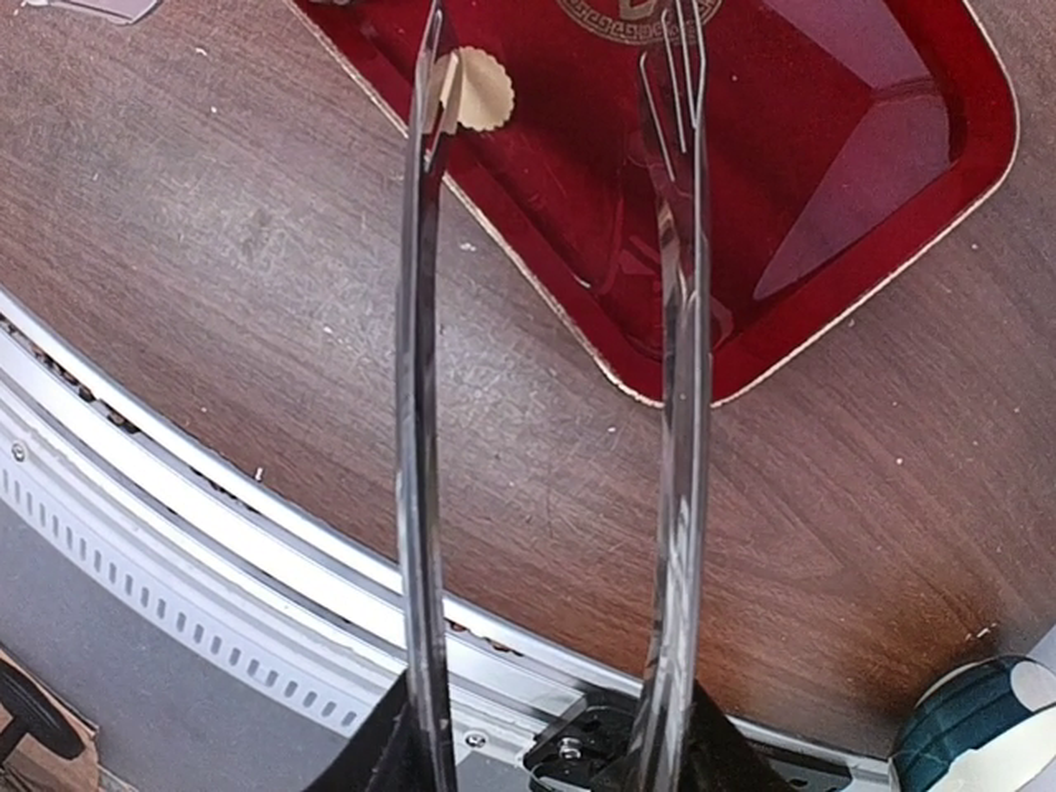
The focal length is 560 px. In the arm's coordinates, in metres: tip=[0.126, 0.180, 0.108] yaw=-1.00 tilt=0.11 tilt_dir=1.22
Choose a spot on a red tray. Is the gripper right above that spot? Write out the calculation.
Red tray: pixel (863, 114)
Spot straight below the gripper: (563, 457)
Offset right in the picture ≈ 0.098 m
Offset up in the picture ≈ 0.116 m
Picture right, in the arm's axes = (cos(yaw), sin(yaw)) = (cos(-1.00), sin(-1.00)) = (0.540, -0.841)
Picture up, in the arm's axes = (-sin(yaw), cos(yaw)) = (0.841, 0.540)
Move = offset right × picture right + offset up × picture up = 0.098 × (0.540, -0.841) + 0.116 × (0.841, 0.540) = (0.150, -0.020) m
Goal = tip + move = (0.126, 0.180) + (0.150, -0.020) = (0.276, 0.160) m
Length of the move = √(0.150² + (-0.020)²) = 0.151 m
Lined up (within 0.02 m)? 0.151 ≥ 0.02, so no
